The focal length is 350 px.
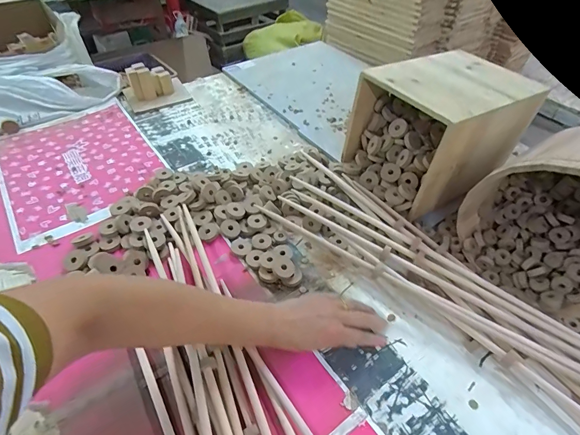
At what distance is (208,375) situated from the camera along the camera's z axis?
16.38 inches

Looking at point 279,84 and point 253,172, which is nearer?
point 253,172

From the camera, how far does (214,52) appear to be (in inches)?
86.58

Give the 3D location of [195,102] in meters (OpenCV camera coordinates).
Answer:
(-0.251, -0.307, 0.918)

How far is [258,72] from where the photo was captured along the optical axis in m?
1.000

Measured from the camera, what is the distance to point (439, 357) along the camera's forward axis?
48.0 centimetres

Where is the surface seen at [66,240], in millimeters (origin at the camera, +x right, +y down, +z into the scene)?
(-381, 39, 591)

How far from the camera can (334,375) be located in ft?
1.503

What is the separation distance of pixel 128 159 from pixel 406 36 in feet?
2.826

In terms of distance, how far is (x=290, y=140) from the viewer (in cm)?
81.6

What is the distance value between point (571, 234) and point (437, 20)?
84.9 cm

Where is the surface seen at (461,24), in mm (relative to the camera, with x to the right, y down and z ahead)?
(569, -641, 1147)

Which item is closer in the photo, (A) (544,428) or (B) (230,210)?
(A) (544,428)

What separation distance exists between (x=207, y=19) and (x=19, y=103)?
1.715m

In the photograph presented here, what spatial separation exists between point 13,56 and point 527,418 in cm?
131.9

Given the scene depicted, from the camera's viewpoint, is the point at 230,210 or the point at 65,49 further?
the point at 65,49

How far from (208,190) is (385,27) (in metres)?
0.805

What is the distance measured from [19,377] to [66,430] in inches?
9.19

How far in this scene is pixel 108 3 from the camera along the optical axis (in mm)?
1647

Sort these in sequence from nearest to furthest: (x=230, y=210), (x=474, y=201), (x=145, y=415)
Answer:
(x=145, y=415) < (x=474, y=201) < (x=230, y=210)

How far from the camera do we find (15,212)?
0.644 m

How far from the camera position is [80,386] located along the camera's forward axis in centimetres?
44.3

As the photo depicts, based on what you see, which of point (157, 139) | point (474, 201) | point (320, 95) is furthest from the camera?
point (320, 95)
